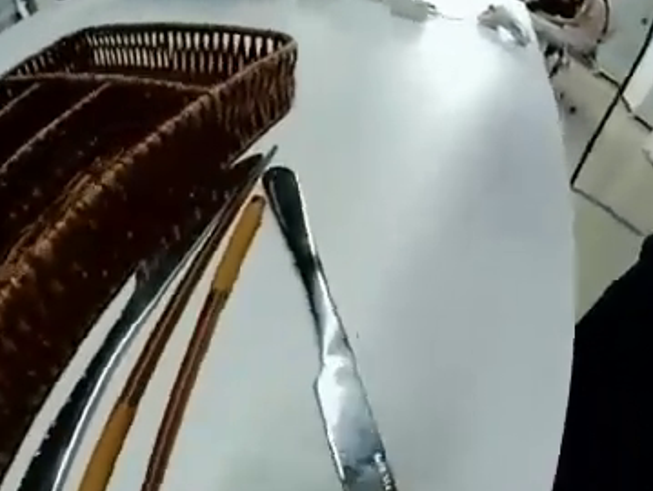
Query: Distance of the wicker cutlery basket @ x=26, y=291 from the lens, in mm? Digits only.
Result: 103
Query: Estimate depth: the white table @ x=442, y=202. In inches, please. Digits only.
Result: 8.7
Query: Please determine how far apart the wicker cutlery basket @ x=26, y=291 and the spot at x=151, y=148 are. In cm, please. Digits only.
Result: 7.7
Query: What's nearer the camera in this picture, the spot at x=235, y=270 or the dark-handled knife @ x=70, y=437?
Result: dark-handled knife @ x=70, y=437
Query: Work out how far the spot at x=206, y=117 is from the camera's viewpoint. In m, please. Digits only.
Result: 0.178
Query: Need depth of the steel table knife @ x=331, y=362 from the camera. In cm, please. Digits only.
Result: 14.8
